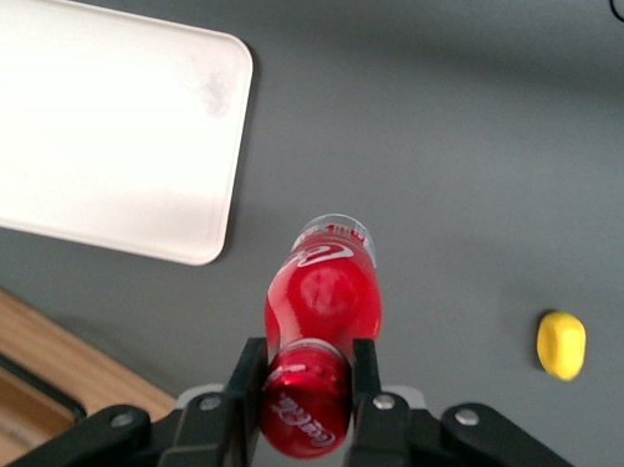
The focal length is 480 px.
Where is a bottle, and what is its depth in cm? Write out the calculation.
Position in the image: (322, 297)
Opposite edges: (266, 334), (376, 338)
Size in pixels = √((376 − 266)² + (338 − 334)²) = 110 px
Physical size ≈ 4.2 cm
Distance = focal length × physical size / size in pixels = 480 × 4.2 / 110 = 18.3 cm
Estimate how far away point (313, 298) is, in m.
0.179
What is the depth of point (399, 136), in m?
0.551
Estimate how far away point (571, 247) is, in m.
0.578
